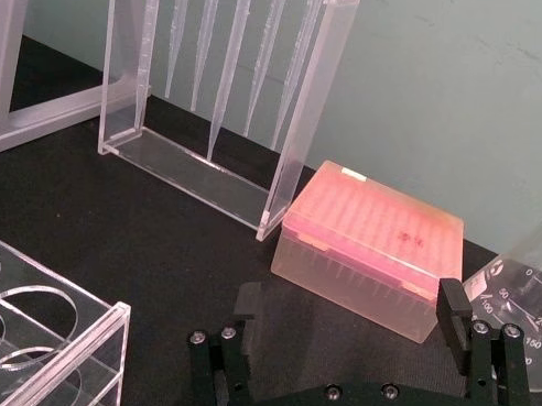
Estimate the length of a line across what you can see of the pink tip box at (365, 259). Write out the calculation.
Actual size ≈ 9.1 cm
Edge pixels: (343, 306), (399, 193)
Size in the image = √((399 - 343)² + (306 - 193)²) = 126 px
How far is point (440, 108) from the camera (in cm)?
64.6
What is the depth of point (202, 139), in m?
0.406
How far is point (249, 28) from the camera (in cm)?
68.4
